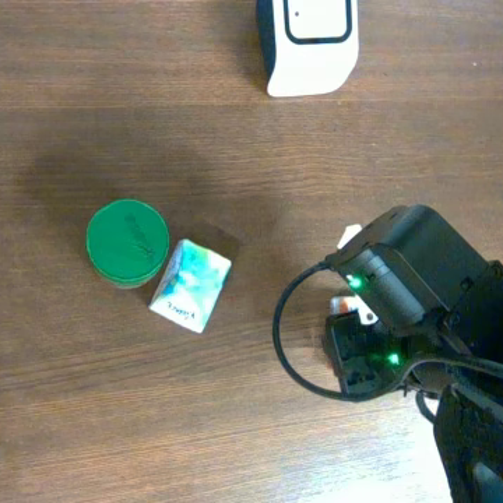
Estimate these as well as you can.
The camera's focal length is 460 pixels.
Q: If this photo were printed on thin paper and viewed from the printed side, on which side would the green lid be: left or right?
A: left
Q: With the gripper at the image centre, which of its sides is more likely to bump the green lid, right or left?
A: left
